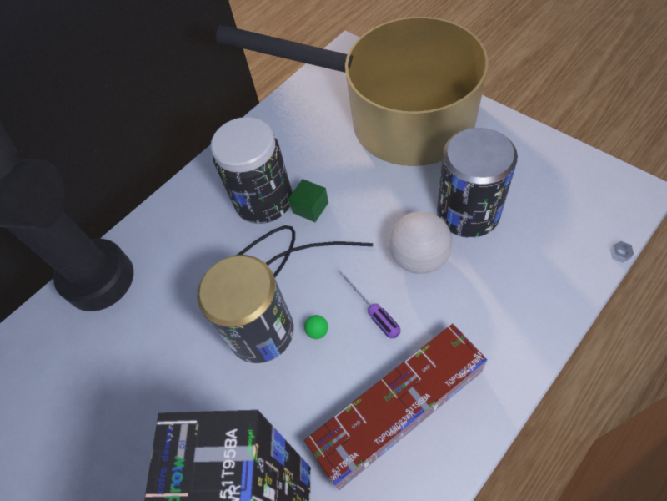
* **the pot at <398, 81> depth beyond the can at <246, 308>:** 27.6 centimetres
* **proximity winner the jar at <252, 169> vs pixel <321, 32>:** the jar at <252, 169>
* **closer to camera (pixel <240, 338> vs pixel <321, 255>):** pixel <240, 338>
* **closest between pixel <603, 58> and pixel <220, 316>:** pixel <220, 316>
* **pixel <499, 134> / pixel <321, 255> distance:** 23.7 centimetres
